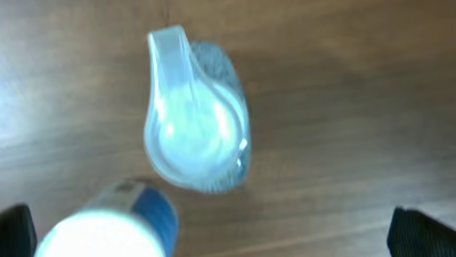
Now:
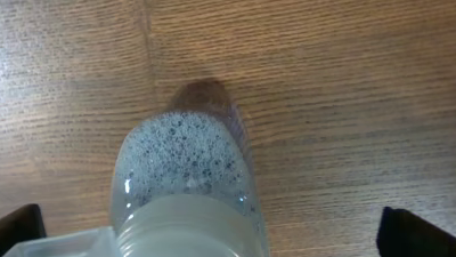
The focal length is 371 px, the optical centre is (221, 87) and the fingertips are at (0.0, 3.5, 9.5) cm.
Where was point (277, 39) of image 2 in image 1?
[256, 21]
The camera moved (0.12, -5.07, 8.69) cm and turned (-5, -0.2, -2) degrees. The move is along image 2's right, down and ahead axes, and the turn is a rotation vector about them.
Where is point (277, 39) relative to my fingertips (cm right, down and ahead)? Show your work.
Same point in image 1: (256, 21)
Lens distortion: small
With the camera's turn undone = (256, 21) rotated by (5, 0.2, 2) degrees = (261, -12)
Parallax in y = -12 - 39 = -51 px
Pixels from centre = -12 - 87 = -99 px
Depth = (focal length * move down - pixels from centre * move ahead) / parallax = (371 * (-5.07) - (-99) * 8.69) / (-51) = (-1880.97 - (-860.31)) / (-51) = -1020.66 / (-51) = 20.0 cm
Right of the camera = (x - centre x) * depth / focal length = (277 - 221) * 20.0 / 371 = 3.0 cm
Down from the camera = (y - centre y) * depth / focal length = (39 - 87) * 20.0 / 371 = -2.6 cm
From the fingertips = (right, down, depth) - fingertips = (3.0, -2.6, 20.0) - (0.0, 3.5, 9.5) = (3.0, -6.1, 10.5) cm
Would closing now pinch that exact spot? no
